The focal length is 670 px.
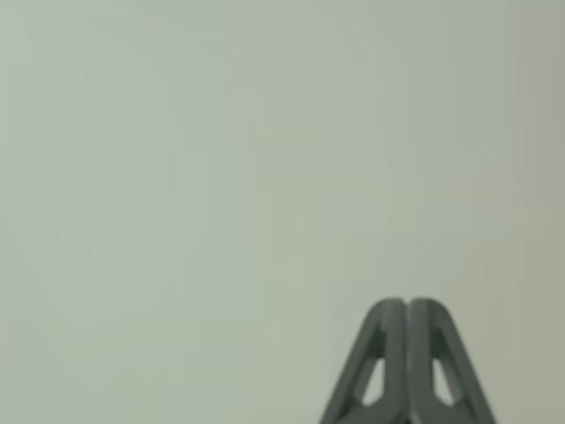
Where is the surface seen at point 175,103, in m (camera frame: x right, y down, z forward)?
(-0.099, -0.101, 0.675)

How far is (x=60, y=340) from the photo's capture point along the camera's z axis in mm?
794

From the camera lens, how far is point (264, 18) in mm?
634

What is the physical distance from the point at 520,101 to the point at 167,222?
38.0 centimetres

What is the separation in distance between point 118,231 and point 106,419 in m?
0.26

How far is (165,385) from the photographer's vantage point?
809 mm

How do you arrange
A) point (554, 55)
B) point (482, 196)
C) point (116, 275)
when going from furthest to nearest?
point (116, 275) > point (482, 196) > point (554, 55)

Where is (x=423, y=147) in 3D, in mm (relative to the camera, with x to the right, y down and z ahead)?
(140, -65, 664)

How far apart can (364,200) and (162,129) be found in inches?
8.20

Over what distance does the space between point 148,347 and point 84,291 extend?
93mm

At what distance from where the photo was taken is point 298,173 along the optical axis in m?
0.69

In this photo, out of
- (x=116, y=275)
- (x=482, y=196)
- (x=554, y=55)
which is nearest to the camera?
(x=554, y=55)

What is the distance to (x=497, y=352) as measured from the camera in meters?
0.75

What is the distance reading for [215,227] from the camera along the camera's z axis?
28.40 inches

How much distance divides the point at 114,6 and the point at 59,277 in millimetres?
294

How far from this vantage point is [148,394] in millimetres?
815

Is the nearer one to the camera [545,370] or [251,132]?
[251,132]

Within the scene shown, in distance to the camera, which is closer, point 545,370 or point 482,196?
point 482,196

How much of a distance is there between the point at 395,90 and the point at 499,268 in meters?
0.23

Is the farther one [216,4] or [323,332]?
[323,332]

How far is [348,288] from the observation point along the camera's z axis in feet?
2.41

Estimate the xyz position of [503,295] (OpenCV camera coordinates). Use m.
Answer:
(0.248, 0.094, 0.722)

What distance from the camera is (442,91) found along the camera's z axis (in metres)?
0.64
